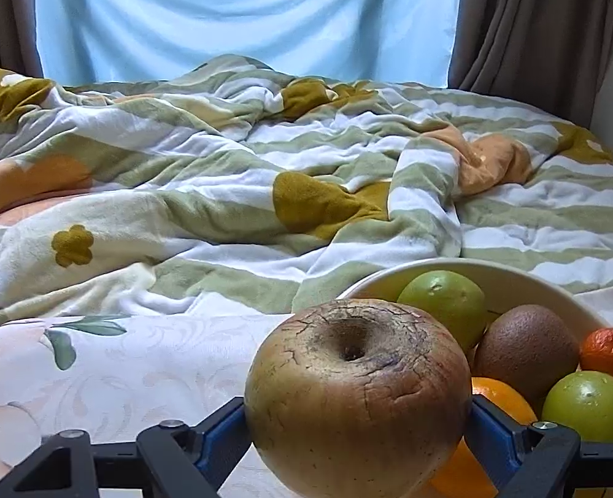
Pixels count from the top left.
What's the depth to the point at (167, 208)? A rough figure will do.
The point at (167, 208) is at a depth of 0.62 m.
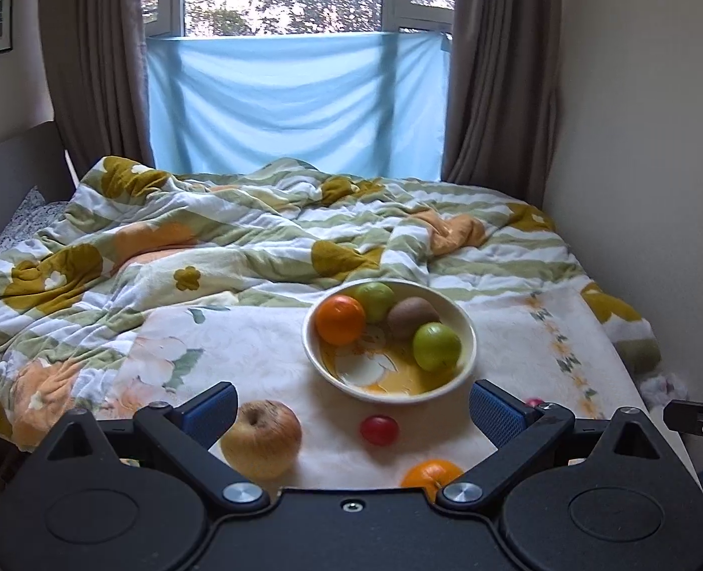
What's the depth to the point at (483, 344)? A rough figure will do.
The point at (483, 344) is at a depth of 0.44 m.
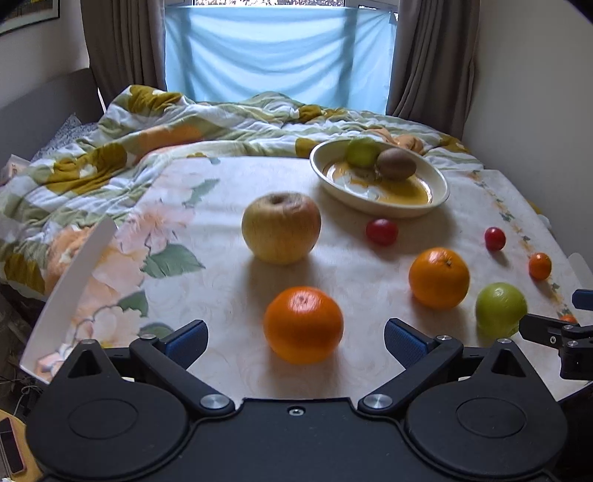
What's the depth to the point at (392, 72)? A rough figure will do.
The point at (392, 72) is at a depth of 1.16 m.
